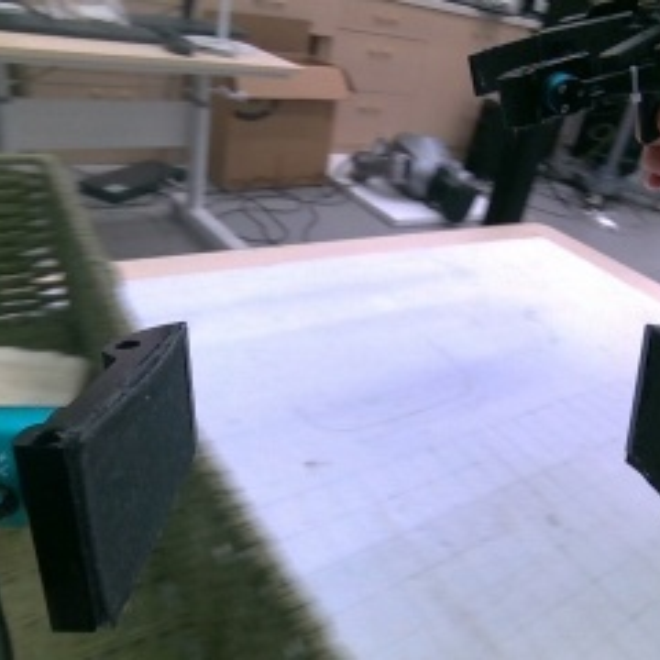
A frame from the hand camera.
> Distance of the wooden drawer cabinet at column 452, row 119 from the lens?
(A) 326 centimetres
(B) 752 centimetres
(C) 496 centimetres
(A)
